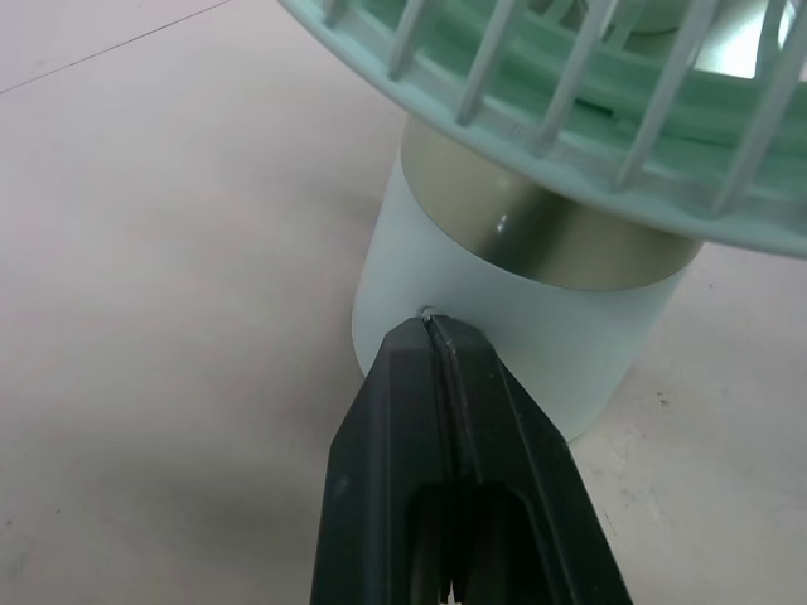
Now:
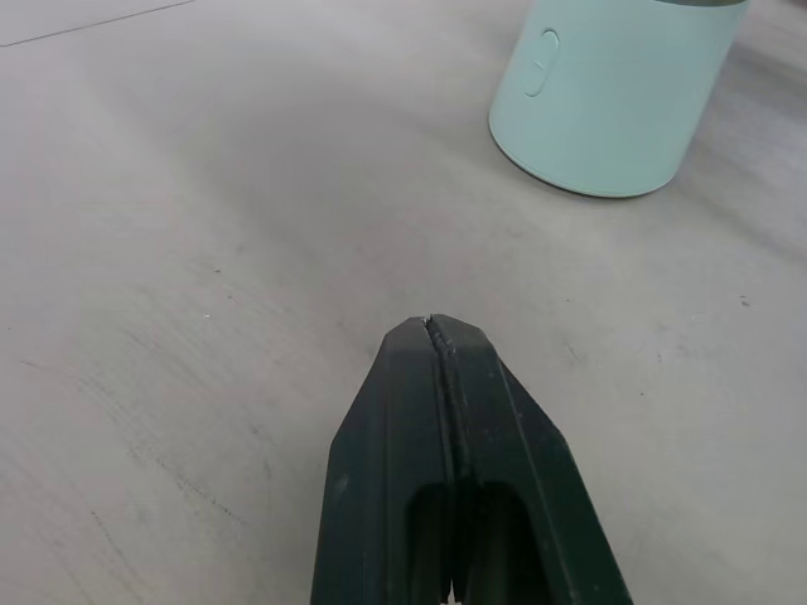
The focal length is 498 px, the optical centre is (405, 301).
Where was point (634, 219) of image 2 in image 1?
hidden
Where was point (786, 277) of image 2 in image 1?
[693, 374]
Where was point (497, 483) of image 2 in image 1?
on the gripper
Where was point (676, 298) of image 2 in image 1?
[603, 451]
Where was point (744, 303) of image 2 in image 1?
[669, 427]
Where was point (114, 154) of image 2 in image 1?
out of view
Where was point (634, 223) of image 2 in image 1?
hidden
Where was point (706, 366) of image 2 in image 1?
[665, 546]
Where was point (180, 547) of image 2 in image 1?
out of view
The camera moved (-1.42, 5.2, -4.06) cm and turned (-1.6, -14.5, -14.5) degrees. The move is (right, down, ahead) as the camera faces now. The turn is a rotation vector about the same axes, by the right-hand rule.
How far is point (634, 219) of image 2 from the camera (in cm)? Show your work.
In image 1: hidden, so can't triangulate
Estimated depth ~ 17.5 cm
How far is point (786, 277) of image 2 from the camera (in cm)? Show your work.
In image 1: (693, 374)
Lens distortion: small
With the camera's turn undone = (693, 374) rotated by (1.6, 14.5, 14.5) degrees = (856, 475)
Shift in y = 475 - 277 = 198 px
Pixels from centre = 475 - 301 = 174 px
Depth = (focal length * move down - pixels from centre * move ahead) / shift = (498 * 5.2 - 174 * (-4.06)) / 198 = (2589.6 - (-706.44)) / 198 = 3296.04 / 198 = 16.6 cm
